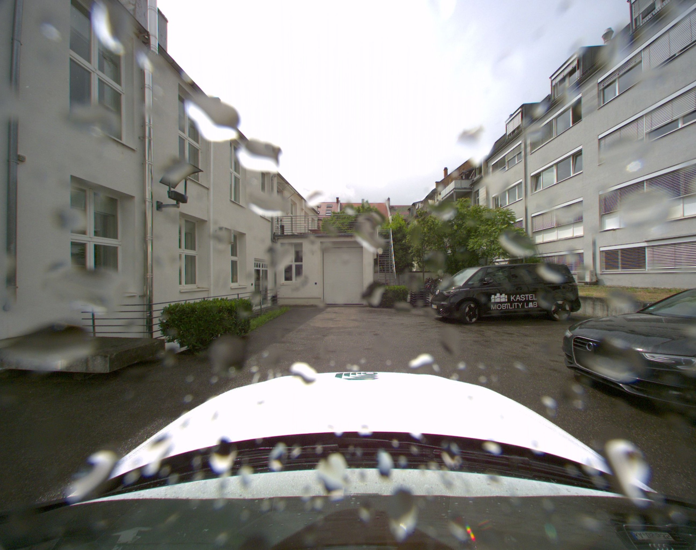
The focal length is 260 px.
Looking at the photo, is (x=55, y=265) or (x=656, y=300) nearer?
(x=656, y=300)

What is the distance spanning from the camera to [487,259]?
2117 cm

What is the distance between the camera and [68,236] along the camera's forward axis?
5.09 meters

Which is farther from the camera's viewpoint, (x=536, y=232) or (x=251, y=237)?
(x=536, y=232)

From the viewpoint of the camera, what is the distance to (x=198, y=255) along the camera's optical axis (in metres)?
9.33

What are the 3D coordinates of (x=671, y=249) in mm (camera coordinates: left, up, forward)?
(-13903, 1033, 11349)

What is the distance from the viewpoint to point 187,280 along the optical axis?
9249 mm

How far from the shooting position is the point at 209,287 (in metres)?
9.31

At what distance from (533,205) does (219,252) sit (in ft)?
70.2

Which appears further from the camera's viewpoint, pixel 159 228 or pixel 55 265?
pixel 159 228

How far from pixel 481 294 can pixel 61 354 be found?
31.2ft

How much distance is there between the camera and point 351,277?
1562 centimetres

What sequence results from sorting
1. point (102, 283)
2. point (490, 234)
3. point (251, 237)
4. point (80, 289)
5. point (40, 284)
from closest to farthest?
point (40, 284)
point (80, 289)
point (102, 283)
point (251, 237)
point (490, 234)

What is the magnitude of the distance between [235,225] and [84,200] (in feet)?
17.7

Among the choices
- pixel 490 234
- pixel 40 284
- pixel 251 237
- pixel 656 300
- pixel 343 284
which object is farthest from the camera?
pixel 490 234

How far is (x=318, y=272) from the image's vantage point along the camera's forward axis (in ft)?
49.3

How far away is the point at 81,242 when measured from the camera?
567cm

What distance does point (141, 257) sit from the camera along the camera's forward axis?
21.9ft

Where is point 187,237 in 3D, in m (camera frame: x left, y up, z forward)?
(5.92, 1.26, 9.31)

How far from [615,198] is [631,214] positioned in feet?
6.67

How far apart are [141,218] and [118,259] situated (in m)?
1.15

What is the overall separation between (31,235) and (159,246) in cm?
271

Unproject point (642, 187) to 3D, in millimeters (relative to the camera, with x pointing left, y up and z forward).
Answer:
(-13746, 4046, 12372)
